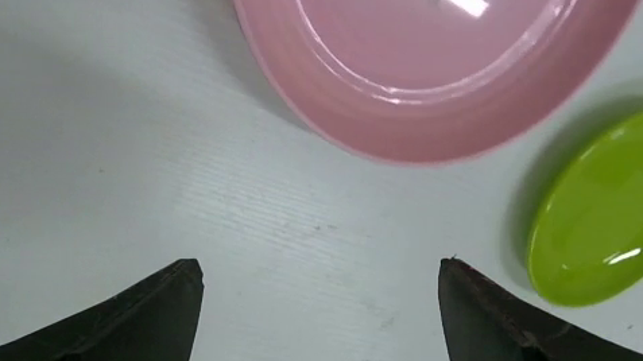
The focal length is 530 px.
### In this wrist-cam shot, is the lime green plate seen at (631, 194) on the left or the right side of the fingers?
Right.

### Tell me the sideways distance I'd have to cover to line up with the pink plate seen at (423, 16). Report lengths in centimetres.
Right by 4.6 cm.

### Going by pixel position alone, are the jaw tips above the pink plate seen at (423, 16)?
No.

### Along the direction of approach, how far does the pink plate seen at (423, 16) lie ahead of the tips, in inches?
5.5 in.

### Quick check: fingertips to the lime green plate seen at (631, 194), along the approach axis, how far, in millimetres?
149 mm.

